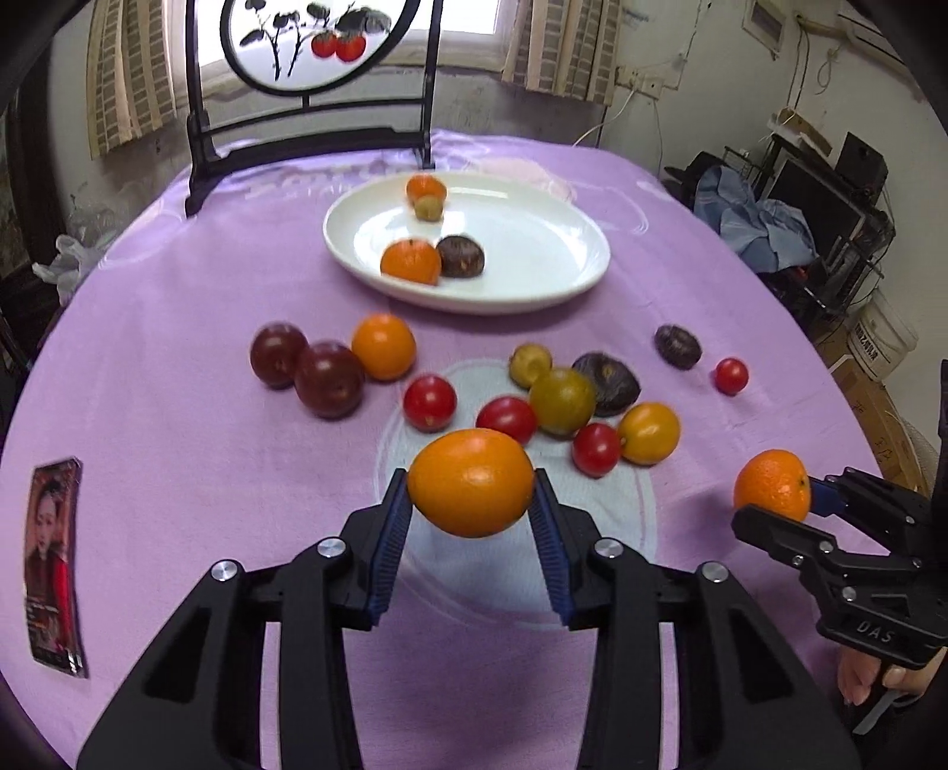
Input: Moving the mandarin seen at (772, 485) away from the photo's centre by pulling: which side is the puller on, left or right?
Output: right
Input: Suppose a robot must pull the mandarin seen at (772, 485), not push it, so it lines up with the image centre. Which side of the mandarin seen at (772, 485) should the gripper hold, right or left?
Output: left
